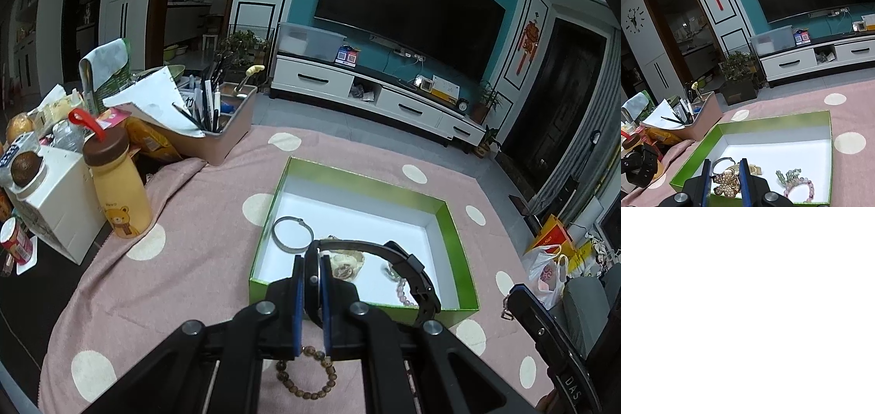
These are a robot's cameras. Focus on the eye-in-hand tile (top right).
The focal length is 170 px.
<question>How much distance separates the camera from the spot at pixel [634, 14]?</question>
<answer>roughly 225.2 centimeters</answer>
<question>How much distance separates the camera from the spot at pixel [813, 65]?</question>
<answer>roughly 175.5 centimeters</answer>
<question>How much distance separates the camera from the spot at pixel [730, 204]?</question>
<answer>roughly 22.0 centimeters</answer>
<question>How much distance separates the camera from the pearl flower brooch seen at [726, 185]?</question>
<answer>roughly 11.1 centimeters</answer>
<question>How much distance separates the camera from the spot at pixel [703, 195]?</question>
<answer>roughly 7.3 centimeters</answer>
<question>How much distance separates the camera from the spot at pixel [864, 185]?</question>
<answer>roughly 21.2 centimeters</answer>
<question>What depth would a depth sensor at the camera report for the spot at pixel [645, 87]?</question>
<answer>roughly 372.1 centimeters</answer>
